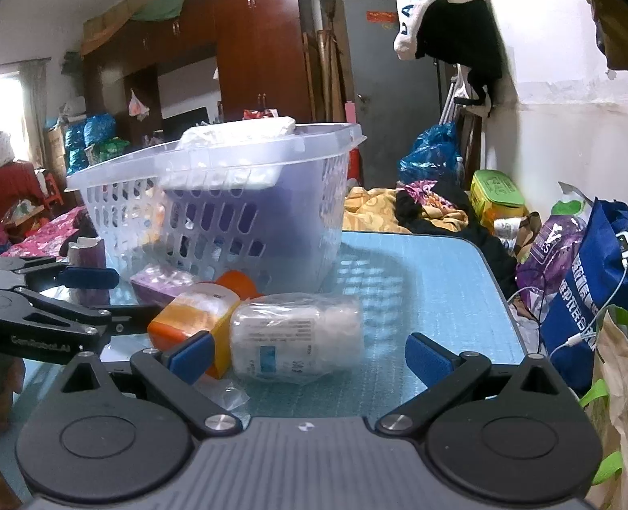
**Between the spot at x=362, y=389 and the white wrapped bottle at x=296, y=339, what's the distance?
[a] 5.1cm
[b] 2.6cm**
[a]

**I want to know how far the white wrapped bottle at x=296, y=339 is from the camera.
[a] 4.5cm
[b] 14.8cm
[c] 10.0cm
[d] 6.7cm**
[b]

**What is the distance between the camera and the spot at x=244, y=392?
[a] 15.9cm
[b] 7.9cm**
[a]

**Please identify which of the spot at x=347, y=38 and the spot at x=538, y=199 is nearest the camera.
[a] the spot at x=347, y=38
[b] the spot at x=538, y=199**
[b]

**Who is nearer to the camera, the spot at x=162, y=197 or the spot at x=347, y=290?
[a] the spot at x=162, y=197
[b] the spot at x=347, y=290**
[a]

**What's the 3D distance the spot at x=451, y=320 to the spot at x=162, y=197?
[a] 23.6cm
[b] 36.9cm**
[a]

